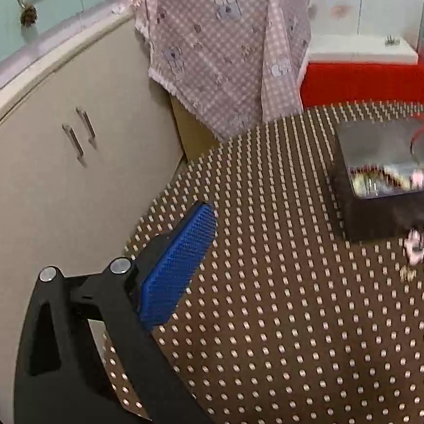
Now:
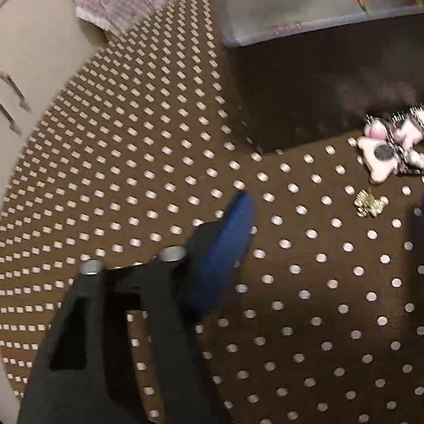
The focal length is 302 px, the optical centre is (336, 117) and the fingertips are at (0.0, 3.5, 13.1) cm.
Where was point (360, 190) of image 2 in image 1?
[402, 267]
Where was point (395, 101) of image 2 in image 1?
out of view
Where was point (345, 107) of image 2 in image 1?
[399, 223]
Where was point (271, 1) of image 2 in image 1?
[361, 151]
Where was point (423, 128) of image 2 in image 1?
out of view
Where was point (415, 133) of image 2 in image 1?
out of view
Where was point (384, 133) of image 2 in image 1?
[418, 238]
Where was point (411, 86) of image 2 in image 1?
out of view
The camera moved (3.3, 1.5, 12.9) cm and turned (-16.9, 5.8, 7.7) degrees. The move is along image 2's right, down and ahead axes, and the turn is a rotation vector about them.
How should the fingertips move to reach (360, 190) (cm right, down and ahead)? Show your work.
In image 1: (402, 267)
Lens distortion: too large to triangulate
Depth by eye ≈ 13.5 cm
Right of the camera = (x - centre x) · depth / focal length = (360 - 336) · 13.5 / 302 = 1.1 cm
Down from the camera = (y - centre y) · depth / focal length = (190 - 117) · 13.5 / 302 = 3.3 cm
From the fingertips = (right, down, depth) - fingertips = (1.1, 3.3, 13.5) - (0.0, 3.5, 13.1) = (1.1, -0.2, 0.4) cm
Between the fingers? yes
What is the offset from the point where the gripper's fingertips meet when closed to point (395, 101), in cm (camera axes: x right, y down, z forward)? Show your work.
In image 1: out of view, so can't triangulate
Depth by eye ≈ 14.9 cm
Right of the camera = (x - centre x) · depth / focal length = (395 - 336) · 14.9 / 302 = 2.9 cm
Down from the camera = (y - centre y) · depth / focal length = (101 - 117) · 14.9 / 302 = -0.8 cm
From the fingertips = (right, down, depth) - fingertips = (2.9, -0.8, 14.9) - (0.0, 3.5, 13.1) = (2.9, -4.3, 1.8) cm
Between the fingers? no
